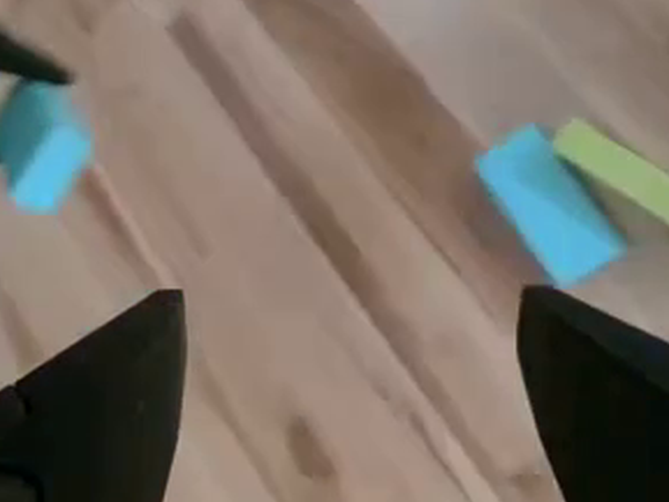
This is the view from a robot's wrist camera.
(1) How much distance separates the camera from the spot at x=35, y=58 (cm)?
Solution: 24.5cm
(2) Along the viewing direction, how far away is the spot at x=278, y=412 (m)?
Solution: 0.367m
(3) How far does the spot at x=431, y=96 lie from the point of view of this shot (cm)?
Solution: 33.1cm
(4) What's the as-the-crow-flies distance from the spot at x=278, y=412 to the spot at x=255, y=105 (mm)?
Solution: 151mm
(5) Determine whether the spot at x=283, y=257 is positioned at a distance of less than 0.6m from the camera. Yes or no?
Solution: yes
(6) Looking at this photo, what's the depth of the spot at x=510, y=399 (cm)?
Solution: 31.7cm
